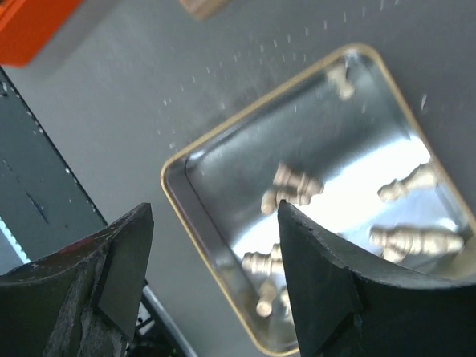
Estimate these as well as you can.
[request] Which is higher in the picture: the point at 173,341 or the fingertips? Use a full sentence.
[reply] In the picture, the fingertips appear higher than the point at 173,341.
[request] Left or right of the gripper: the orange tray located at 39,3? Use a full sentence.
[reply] With the gripper as reference, the orange tray located at 39,3 sits to the left.
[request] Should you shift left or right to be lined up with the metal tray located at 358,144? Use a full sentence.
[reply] Aligning the TCP with the metal tray located at 358,144 requires a shift to the right.
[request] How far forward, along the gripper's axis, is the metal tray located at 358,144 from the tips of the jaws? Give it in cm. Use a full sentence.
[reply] In the pointing direction, the distance still to close between the jaws and the metal tray located at 358,144 is 10.0 cm.
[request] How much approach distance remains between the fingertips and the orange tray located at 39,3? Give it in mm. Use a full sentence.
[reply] Along the tool axis, the orange tray located at 39,3 sits beyond the tool tip by 209 mm.
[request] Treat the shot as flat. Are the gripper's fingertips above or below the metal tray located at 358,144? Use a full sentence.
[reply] In the shot, the gripper's fingertips are below the metal tray located at 358,144.
